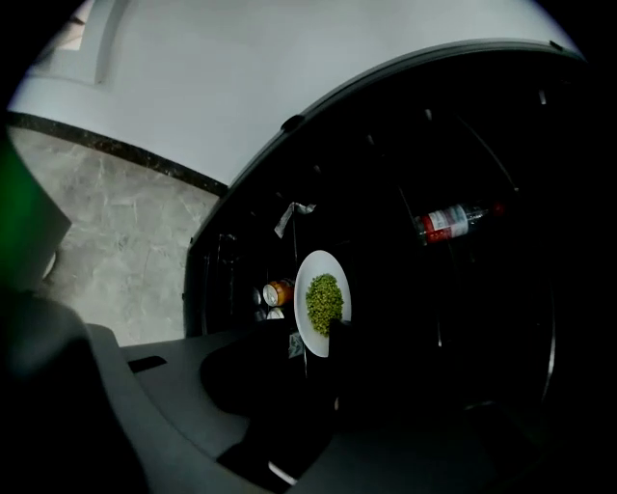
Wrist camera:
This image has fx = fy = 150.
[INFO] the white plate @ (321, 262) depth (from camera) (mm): 220
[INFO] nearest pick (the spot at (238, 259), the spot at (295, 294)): spot at (295, 294)
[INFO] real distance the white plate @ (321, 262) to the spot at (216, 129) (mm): 492
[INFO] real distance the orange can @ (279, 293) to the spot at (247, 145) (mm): 463
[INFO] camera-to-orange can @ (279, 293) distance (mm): 326
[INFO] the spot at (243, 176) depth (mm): 180
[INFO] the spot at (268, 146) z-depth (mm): 156
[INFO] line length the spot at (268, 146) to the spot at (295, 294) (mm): 183
